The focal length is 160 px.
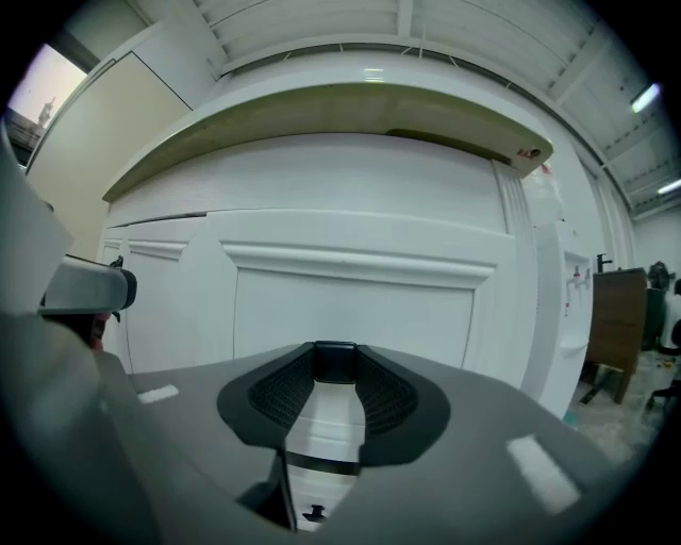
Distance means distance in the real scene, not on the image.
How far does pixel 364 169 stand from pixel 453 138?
0.347ft

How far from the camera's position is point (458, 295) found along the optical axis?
0.366 feet

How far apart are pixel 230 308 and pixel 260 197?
0.338 feet

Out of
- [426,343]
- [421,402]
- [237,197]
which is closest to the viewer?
[421,402]

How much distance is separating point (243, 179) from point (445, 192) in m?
0.20

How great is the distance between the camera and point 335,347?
0.10 m

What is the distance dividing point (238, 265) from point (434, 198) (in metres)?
0.17

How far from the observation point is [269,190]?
0.13 meters

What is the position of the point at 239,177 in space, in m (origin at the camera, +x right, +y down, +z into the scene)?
(-0.105, -0.096, 0.138)

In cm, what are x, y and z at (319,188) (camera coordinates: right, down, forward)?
(-1.8, -6.9, 12.9)

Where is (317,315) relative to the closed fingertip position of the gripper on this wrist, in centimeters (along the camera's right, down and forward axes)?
(-1.1, -1.8, 1.3)

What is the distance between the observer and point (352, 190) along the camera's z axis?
0.13 metres

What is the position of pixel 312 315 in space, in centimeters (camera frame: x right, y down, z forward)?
(-2.2, 3.5, 11.9)

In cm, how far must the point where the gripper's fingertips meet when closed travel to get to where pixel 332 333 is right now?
1.2

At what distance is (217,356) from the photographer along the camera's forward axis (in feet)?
0.43

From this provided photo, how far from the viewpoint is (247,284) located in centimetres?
12.4

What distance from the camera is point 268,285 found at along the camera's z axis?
12.4cm

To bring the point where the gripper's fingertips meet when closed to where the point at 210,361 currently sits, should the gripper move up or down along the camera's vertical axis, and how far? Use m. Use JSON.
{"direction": "down", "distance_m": 0.046}

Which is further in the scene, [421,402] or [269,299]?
[269,299]

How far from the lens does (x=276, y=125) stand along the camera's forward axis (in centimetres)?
12.6

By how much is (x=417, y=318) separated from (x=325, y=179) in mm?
138

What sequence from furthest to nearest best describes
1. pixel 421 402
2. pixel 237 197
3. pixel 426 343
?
pixel 237 197 > pixel 426 343 > pixel 421 402

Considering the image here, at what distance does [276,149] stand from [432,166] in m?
0.16

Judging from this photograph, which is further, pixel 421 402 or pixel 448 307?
pixel 448 307

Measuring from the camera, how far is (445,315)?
0.366 ft

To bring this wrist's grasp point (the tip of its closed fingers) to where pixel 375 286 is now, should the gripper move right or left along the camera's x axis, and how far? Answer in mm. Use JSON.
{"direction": "right", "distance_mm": 32}
